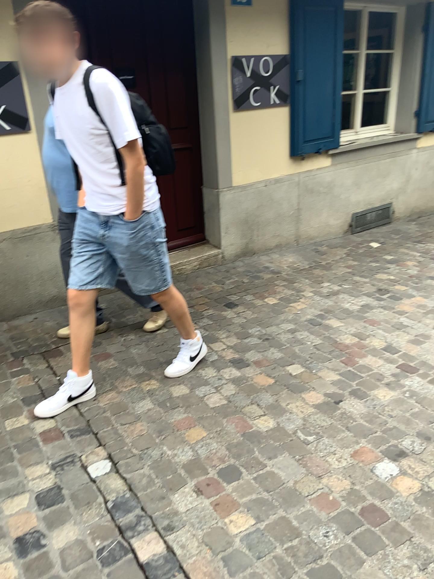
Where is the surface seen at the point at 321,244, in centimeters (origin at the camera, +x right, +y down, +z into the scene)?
(102, -38, 470)

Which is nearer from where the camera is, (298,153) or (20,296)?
(20,296)

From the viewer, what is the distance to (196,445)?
1.99m

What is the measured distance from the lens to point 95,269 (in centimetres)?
212

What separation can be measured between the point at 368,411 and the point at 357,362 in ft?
1.52

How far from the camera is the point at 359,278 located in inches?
151

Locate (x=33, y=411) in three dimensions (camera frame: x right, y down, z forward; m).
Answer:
(-0.82, 0.58, 2.17)

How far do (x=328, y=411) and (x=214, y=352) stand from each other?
2.49 ft

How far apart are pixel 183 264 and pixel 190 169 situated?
0.77 metres

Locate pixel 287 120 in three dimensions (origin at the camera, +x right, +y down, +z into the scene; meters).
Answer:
(0.63, -1.45, 4.28)

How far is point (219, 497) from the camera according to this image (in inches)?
67.7

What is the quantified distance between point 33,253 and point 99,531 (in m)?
1.97

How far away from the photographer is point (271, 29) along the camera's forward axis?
146 inches

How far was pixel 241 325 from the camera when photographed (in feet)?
10.1

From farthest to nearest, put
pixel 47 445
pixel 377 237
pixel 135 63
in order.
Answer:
pixel 377 237, pixel 135 63, pixel 47 445

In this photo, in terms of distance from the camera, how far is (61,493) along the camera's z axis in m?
1.75

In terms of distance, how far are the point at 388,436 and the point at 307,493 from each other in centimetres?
51

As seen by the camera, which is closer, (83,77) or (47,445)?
(83,77)

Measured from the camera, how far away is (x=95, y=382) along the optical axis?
2449 millimetres

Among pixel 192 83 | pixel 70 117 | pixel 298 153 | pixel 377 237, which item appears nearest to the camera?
pixel 70 117

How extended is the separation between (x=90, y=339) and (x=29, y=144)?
1.27 metres

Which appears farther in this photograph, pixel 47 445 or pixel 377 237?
pixel 377 237

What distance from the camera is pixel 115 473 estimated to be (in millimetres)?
1848
